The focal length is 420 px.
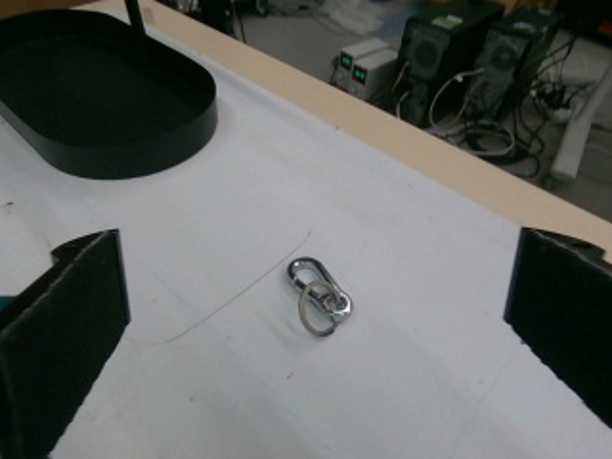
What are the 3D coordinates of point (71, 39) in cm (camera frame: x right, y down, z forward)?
(-26.7, -21.8, 45.0)

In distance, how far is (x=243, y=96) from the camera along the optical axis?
1.288ft

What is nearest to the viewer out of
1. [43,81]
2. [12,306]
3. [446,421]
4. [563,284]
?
[12,306]

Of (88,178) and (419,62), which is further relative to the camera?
(419,62)

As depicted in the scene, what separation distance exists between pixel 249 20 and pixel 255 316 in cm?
243.1

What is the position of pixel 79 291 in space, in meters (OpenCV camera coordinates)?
(-0.040, 0.011, 0.070)

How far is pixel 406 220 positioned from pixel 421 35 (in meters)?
1.293

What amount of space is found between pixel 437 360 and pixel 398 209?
114mm

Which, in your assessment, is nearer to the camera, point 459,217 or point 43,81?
point 459,217

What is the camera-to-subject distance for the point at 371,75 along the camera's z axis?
5.263 feet

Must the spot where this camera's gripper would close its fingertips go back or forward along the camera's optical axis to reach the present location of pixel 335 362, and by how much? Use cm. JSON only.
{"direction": "forward", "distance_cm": 10.4}

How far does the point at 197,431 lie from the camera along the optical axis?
18.6cm

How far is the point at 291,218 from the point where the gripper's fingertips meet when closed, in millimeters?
173

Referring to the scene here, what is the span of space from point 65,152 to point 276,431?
0.232 meters

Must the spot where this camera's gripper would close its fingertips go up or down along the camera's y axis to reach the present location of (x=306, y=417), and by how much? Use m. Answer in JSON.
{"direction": "down", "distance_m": 0.082}

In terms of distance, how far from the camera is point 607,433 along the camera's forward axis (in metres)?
0.207

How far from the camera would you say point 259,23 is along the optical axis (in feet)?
7.458

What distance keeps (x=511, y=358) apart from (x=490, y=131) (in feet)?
5.033

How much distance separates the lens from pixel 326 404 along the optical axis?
0.659 ft

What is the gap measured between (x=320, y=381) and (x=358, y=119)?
276 millimetres

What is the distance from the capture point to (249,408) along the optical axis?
0.643ft

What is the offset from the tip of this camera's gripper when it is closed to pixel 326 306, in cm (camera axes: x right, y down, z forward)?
(1.2, 3.7, 12.3)

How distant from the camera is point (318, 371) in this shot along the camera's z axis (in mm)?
212

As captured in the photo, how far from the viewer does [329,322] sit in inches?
9.16

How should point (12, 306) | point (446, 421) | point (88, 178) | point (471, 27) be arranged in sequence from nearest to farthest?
1. point (12, 306)
2. point (446, 421)
3. point (88, 178)
4. point (471, 27)

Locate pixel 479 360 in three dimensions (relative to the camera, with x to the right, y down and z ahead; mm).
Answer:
(90, 69, 225)

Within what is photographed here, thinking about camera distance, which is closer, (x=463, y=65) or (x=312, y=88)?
(x=312, y=88)
